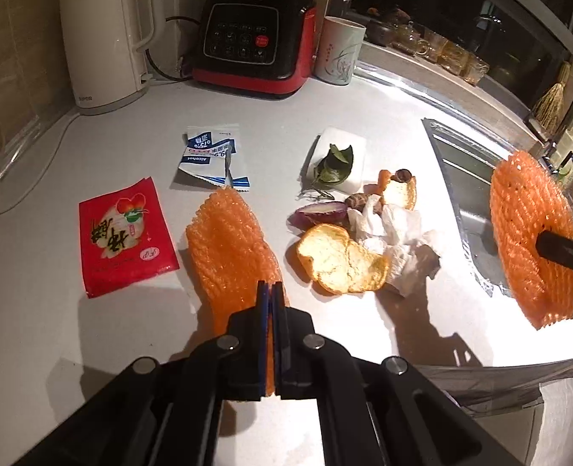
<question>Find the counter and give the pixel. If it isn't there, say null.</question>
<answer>x=358, y=122</answer>
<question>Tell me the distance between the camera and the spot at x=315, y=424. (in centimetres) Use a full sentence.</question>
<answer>Relative to the camera, the spot at x=315, y=424 sits at a depth of 15.8 cm.</answer>
